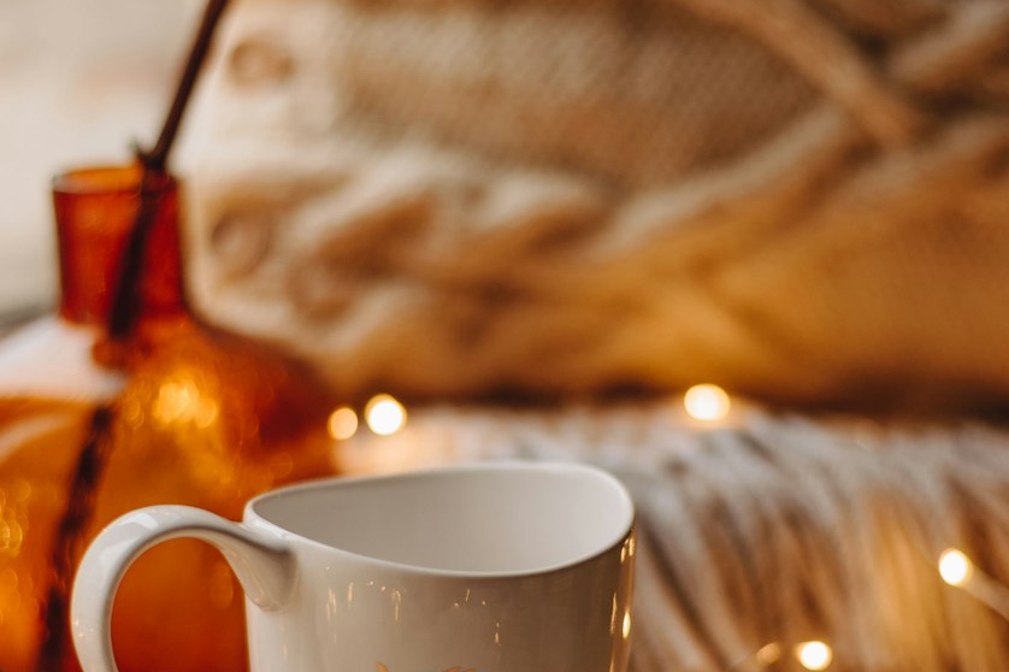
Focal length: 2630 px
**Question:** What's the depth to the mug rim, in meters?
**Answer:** 0.633 m

